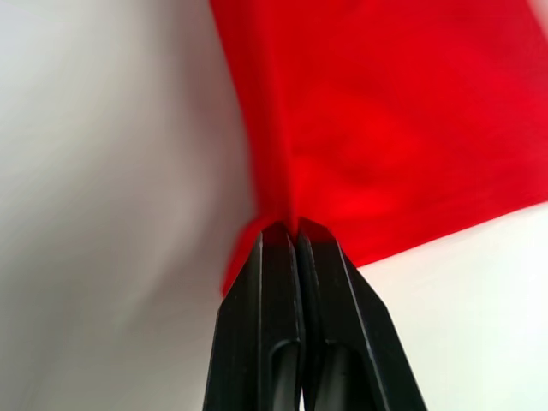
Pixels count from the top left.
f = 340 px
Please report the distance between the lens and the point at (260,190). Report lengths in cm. 10.8
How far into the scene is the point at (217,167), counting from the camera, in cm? 10.7
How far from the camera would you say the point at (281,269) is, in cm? 6.7
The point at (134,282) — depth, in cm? 9.2
